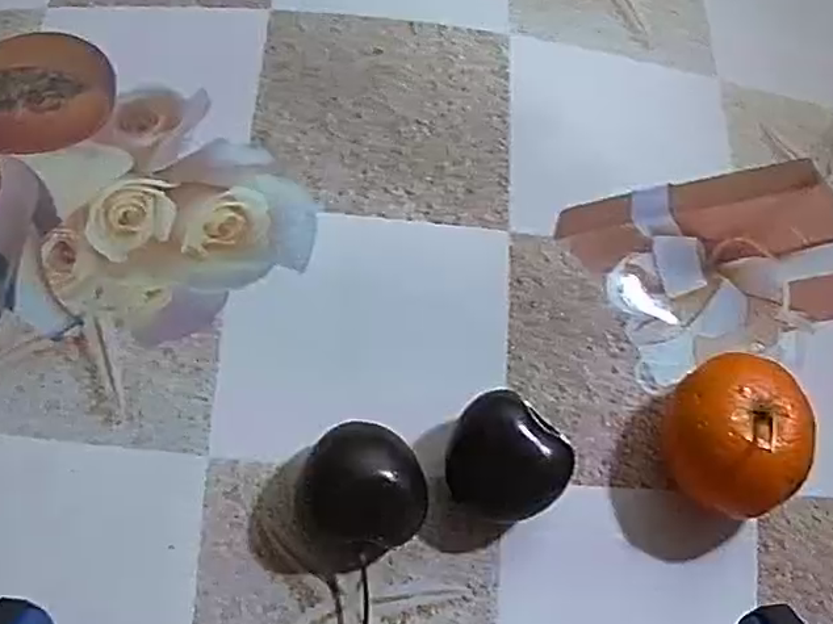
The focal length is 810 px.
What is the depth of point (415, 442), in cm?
18.1
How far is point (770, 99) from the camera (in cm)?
21.8
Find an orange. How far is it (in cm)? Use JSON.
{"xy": [740, 431], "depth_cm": 15.9}
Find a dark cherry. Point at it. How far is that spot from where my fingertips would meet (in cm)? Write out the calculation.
Where the fingertips would meet: at (383, 579), depth ≈ 13.1 cm
Dark cherry: at (506, 461), depth ≈ 16.2 cm
Ahead = object depth − fingertip depth = 16.2 − 13.1 = 3.1 cm
Right of the fingertips ≈ 2.5 cm
Down from the fingertips ≈ -1.6 cm
Straight-line distance = √(ahead² + right² + down²) = √(3.1² + 2.5² + (-1.6)²) = 4.3 cm
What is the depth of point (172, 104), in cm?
19.8
